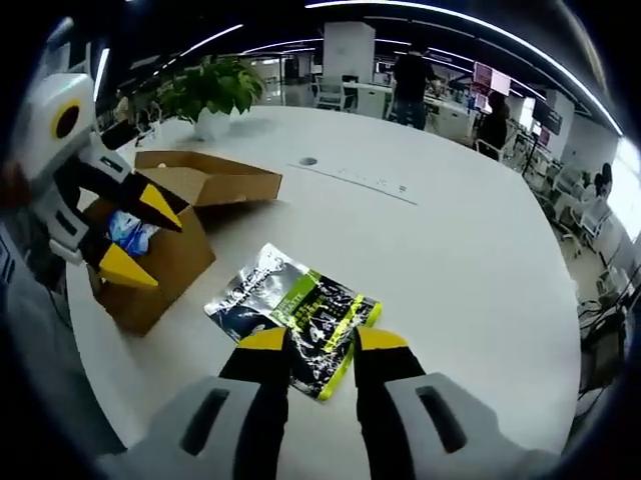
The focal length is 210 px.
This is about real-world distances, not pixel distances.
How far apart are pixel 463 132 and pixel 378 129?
7.641 feet

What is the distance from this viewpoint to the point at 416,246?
277mm

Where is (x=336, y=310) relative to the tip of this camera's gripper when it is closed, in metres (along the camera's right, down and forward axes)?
(0.004, 0.022, 0.082)

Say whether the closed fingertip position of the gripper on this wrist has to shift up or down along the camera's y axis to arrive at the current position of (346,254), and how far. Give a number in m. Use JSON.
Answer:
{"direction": "up", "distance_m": 0.032}

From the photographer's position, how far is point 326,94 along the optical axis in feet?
9.082

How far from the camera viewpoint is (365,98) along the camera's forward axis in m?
2.483

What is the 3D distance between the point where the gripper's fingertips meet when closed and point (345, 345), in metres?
0.074

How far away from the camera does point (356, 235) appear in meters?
0.291

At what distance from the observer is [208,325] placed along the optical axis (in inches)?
7.49

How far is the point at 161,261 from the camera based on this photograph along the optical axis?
0.177m

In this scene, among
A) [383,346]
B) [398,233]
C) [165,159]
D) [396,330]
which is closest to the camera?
[383,346]

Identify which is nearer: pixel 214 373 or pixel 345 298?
pixel 214 373

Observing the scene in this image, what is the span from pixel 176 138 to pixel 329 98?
2790mm

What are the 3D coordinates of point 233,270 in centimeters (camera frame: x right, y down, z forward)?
(-10.9, 4.3, 24.5)

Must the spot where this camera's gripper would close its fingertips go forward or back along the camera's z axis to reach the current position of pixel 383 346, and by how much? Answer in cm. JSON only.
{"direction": "back", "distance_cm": 4.8}

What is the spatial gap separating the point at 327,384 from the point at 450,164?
61.3 cm

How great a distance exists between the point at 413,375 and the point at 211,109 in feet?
2.366

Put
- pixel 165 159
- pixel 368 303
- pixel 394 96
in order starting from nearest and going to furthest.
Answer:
pixel 368 303 < pixel 165 159 < pixel 394 96

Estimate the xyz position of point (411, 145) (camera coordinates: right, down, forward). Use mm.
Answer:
(284, -288, 582)

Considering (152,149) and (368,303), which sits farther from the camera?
(152,149)

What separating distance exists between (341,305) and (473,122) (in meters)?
2.996

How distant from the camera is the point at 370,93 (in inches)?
94.48

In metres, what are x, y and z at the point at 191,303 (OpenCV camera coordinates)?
(-0.153, 0.080, 0.207)

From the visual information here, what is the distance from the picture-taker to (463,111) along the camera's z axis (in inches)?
77.31

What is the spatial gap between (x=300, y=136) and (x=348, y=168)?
0.838 ft

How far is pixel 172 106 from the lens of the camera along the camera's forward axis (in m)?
0.474

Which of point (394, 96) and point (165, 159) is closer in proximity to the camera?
point (165, 159)
